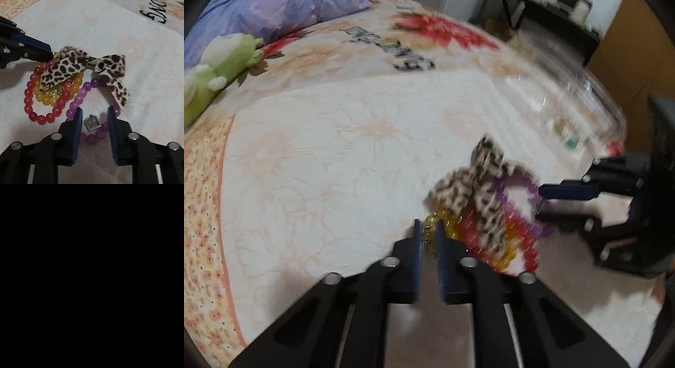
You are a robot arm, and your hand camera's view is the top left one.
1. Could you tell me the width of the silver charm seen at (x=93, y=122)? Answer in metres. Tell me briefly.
0.015 m, roughly.
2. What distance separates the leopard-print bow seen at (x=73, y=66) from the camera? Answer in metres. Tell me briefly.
0.147 m from the camera.
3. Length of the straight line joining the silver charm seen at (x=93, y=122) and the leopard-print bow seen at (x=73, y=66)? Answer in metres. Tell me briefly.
Around 0.065 m, point to point.
